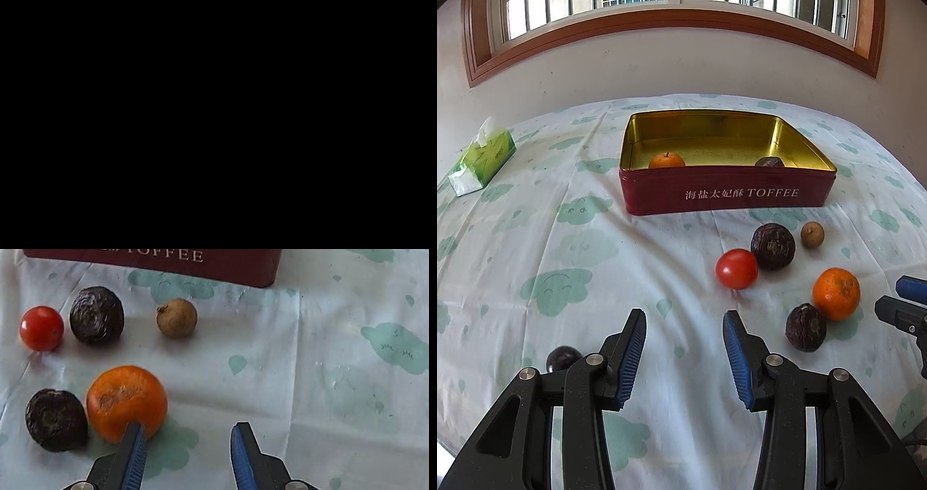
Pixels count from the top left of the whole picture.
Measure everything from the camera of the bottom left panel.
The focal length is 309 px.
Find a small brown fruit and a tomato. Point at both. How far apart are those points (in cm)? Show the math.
Small brown fruit: at (176, 318), depth ≈ 18.6 cm
Tomato: at (41, 328), depth ≈ 18.1 cm
Difference across the image ≈ 8.7 cm
Depth difference = 18.6 - 18.1 = 0.5 cm
Total distance = √(difference across the image² + depth difference²) = √(8.7² + 0.5²) = 8.7 cm
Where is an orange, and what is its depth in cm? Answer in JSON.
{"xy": [126, 403], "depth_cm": 14.4}
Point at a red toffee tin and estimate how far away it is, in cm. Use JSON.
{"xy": [150, 253], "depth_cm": 22.4}
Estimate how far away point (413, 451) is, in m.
0.153
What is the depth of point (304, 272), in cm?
23.7
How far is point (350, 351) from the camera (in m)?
0.194
